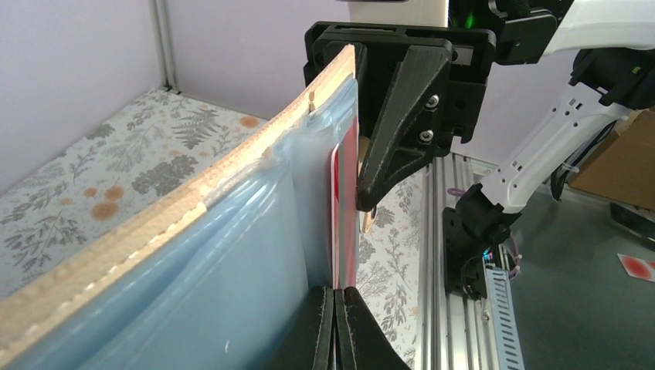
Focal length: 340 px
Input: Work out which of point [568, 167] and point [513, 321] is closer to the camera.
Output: point [513, 321]
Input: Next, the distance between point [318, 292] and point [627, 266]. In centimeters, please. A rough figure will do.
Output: 86 cm
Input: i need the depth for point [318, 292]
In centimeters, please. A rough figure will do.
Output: 8 cm
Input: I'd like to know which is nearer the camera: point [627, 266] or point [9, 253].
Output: point [9, 253]
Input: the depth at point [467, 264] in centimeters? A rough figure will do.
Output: 59 cm
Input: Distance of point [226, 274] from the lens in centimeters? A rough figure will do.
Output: 7 cm
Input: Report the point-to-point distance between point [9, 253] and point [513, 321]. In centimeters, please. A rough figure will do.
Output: 78 cm
